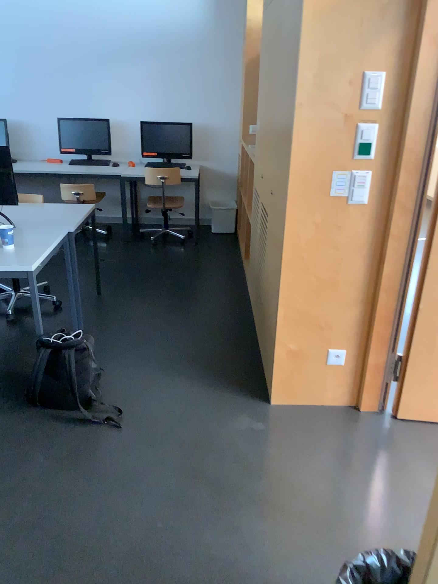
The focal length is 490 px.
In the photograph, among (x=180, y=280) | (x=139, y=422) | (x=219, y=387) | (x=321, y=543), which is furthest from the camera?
(x=180, y=280)

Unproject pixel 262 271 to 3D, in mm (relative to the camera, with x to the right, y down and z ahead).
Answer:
(286, -91, 3139)

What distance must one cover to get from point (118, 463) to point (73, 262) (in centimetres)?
207

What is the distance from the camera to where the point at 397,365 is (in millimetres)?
2471

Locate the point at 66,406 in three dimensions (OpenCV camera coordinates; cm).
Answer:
(-78, 61, 248)

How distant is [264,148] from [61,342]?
5.73ft

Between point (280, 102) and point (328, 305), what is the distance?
1.20 m

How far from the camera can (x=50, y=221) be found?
318 centimetres

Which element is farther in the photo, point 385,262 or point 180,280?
point 180,280

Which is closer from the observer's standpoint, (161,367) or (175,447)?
(175,447)

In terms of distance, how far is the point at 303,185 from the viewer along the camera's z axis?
85.8 inches

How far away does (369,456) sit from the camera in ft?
7.40

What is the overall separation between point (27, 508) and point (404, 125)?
7.20 feet

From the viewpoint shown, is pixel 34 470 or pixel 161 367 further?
pixel 161 367

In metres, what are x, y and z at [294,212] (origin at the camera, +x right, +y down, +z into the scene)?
(0.35, -0.34, 2.23)

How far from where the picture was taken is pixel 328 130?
209 cm

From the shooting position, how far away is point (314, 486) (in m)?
2.07

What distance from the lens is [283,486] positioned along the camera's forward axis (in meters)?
2.06

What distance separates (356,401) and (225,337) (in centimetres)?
103

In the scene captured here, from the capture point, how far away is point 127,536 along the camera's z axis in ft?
5.95

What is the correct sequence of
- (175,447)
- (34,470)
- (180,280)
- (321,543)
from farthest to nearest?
(180,280), (175,447), (34,470), (321,543)

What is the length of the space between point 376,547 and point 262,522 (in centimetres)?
43

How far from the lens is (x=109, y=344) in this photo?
3.17 meters
